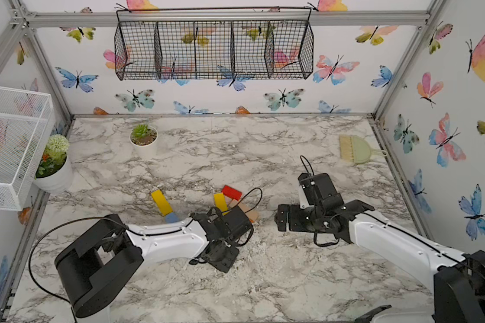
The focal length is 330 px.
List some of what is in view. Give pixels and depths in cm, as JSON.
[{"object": "yellow block long", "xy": [166, 209], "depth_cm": 98.3}, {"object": "red block", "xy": [230, 192], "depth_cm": 103.2}, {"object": "small potted succulent", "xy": [143, 137], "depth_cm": 105.8}]
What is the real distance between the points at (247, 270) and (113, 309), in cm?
35.6
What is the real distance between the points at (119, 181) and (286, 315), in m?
0.619
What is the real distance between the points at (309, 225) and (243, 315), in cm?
28.0
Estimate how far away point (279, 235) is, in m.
0.931
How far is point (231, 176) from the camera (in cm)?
106.3
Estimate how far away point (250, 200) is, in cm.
100.7
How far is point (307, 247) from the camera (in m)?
0.911
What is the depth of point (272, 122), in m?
1.221
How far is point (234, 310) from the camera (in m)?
0.810
